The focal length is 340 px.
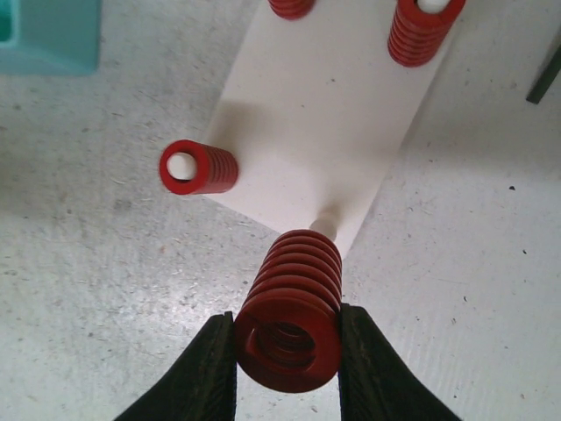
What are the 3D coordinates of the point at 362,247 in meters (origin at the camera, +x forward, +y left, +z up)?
(0.230, -0.057, -0.026)

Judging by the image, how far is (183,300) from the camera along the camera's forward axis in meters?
0.26

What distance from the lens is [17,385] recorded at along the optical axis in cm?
28.9

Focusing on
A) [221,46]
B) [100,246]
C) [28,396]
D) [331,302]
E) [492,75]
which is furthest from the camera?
[28,396]

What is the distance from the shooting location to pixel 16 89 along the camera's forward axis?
0.27 metres

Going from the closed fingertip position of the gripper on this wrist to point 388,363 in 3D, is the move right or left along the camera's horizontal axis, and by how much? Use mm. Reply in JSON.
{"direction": "right", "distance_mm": 19}

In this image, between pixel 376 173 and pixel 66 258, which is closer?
pixel 376 173

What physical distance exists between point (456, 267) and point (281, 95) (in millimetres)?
159

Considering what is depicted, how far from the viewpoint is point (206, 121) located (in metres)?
0.24

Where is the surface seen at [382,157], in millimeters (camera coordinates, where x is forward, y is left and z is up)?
(211, -65, 32)

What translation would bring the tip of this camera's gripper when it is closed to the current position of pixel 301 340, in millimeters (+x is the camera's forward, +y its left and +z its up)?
(2, -6, -5)

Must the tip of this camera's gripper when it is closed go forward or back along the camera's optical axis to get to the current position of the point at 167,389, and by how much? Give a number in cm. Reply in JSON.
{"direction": "back", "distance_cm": 4.1}

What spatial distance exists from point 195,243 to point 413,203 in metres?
0.15

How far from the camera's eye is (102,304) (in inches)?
10.61

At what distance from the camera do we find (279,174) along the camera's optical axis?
0.22 m

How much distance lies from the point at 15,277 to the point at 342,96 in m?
0.30

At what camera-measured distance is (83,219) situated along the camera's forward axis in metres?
0.27

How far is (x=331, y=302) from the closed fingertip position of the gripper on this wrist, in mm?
16

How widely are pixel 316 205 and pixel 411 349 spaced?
0.12 m

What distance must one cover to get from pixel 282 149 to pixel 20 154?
21.8cm

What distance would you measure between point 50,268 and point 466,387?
323mm

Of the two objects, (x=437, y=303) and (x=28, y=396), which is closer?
(x=437, y=303)

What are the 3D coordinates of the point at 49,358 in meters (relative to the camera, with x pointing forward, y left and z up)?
(0.282, 0.191, -0.125)

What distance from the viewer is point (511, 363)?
0.712 ft

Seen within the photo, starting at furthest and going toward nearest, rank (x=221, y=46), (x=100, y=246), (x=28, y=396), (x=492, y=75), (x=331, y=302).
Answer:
(x=28, y=396) > (x=100, y=246) > (x=221, y=46) > (x=492, y=75) > (x=331, y=302)

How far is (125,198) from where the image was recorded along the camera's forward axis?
10.21 inches

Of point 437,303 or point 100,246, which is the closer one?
point 437,303
